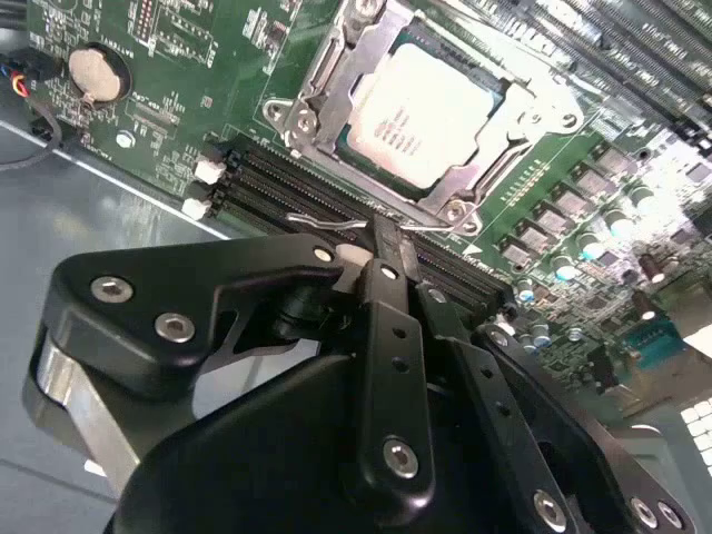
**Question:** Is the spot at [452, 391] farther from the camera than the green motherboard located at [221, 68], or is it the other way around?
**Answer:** the green motherboard located at [221, 68]

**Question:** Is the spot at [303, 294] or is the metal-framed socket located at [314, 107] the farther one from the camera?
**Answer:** the metal-framed socket located at [314, 107]

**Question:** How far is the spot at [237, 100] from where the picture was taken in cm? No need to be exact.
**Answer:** 17 centimetres

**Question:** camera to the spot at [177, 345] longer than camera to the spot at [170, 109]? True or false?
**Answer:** false

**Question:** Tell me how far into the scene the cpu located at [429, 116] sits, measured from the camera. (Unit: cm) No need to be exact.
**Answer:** 16 centimetres

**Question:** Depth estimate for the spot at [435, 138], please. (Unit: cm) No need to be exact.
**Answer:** 16 centimetres

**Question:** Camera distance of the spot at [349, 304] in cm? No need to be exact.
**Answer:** 11 centimetres

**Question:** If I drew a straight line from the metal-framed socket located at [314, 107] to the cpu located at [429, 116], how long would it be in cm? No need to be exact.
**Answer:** 4 centimetres

